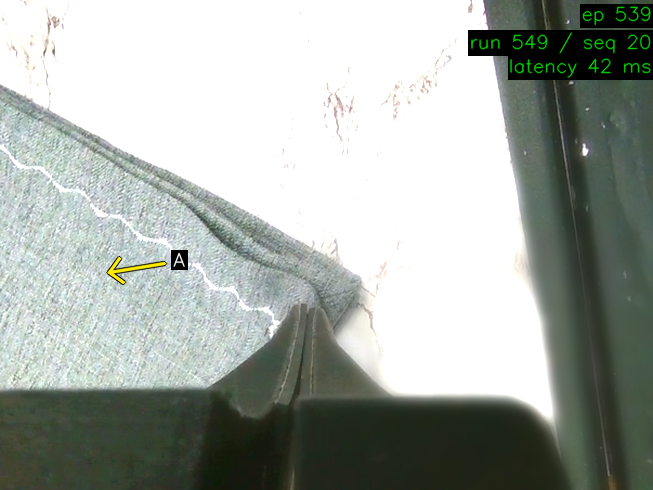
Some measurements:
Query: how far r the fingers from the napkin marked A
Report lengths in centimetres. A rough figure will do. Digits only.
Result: 10
